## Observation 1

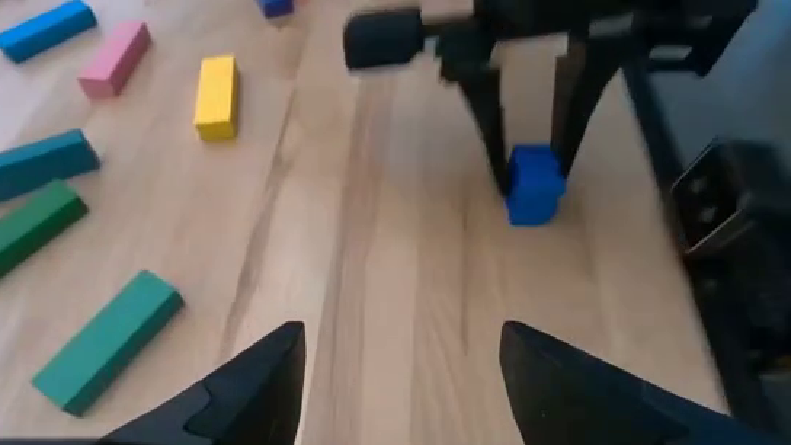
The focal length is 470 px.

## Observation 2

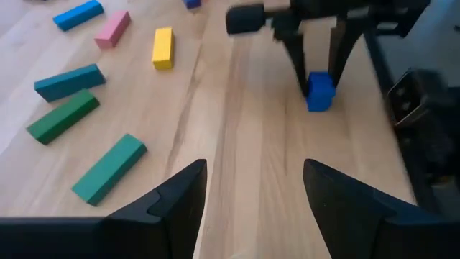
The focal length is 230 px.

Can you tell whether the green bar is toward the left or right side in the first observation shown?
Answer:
left
